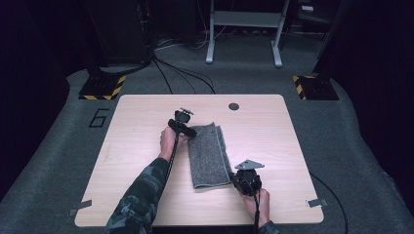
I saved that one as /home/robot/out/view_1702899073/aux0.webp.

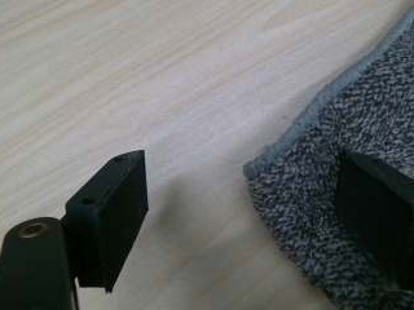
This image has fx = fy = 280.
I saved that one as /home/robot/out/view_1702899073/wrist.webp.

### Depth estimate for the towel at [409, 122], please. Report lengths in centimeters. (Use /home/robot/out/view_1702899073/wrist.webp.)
9.0 cm

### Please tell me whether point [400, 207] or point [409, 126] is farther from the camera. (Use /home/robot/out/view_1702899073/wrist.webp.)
point [409, 126]

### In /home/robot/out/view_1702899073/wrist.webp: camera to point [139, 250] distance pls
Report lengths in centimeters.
11.0 cm

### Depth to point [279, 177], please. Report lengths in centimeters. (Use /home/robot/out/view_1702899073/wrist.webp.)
8.9 cm

